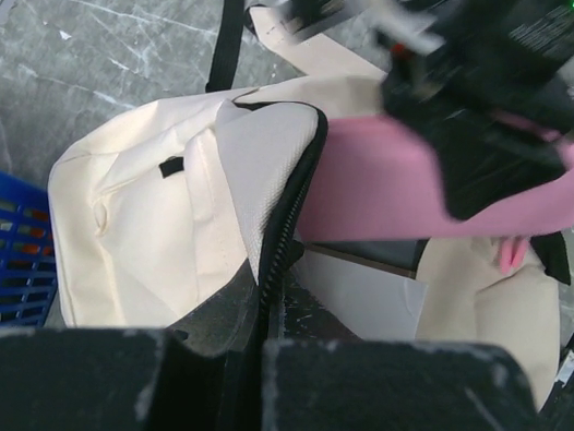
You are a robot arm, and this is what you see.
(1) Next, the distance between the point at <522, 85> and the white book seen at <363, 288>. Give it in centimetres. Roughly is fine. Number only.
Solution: 19
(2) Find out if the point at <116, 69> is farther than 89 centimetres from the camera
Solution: No
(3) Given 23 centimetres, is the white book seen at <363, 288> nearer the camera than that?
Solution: No
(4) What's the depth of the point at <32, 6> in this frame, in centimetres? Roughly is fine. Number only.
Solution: 51
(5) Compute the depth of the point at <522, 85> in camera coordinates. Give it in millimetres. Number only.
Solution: 172
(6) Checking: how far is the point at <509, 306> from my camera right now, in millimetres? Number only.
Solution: 332
